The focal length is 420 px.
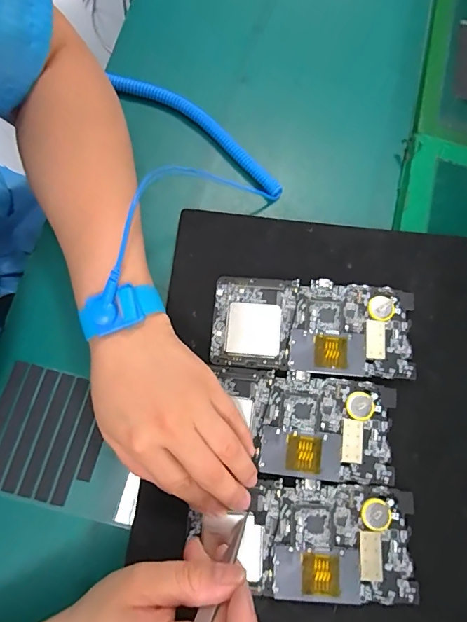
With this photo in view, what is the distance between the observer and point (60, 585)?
27.9 cm

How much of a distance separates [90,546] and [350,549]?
0.180m

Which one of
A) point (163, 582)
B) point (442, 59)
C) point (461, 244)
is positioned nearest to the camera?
point (163, 582)

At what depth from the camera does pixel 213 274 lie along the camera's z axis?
1.122 feet

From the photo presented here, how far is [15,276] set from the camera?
0.378 metres

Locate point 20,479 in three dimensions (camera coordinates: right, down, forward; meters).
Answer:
(-0.156, 0.123, 0.305)

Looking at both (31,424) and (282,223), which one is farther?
(282,223)

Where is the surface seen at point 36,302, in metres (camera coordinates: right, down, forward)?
(-0.156, -0.006, 0.329)

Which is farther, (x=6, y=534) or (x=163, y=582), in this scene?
(x=6, y=534)

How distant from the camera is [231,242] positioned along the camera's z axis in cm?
35.1

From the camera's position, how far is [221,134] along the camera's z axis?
0.372 metres

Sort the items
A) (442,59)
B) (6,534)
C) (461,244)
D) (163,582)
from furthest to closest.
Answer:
(442,59)
(461,244)
(6,534)
(163,582)

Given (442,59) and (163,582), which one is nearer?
(163,582)

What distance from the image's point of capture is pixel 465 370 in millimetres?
313

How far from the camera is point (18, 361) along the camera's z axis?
32.2 cm

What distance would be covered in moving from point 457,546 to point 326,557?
92 mm

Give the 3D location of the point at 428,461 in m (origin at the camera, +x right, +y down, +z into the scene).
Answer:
(0.145, 0.112, 0.310)

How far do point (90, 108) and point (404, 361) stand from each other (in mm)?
301

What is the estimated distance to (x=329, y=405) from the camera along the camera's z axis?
312mm

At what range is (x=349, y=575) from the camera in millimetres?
279

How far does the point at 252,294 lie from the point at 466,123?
0.275 metres

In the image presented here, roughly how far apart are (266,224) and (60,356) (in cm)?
20.0

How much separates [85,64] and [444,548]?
43.1cm
